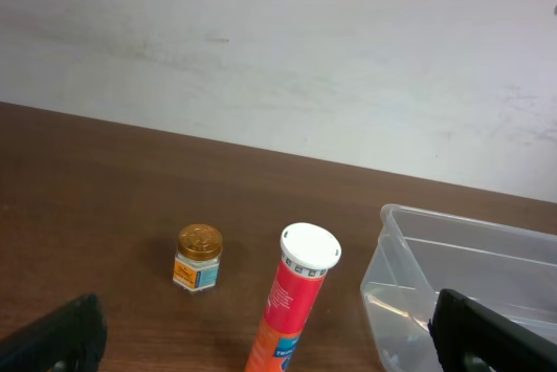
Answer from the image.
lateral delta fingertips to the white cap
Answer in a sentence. The arm's lateral step to align the jaws with the white cap is 2.1 cm to the right.
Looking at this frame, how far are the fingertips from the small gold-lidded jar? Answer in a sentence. Right now, the small gold-lidded jar is 21.5 cm from the gripper tips.
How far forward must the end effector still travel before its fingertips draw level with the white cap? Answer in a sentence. The remaining forward travel before the fingers are even with the white cap is 7.9 cm.
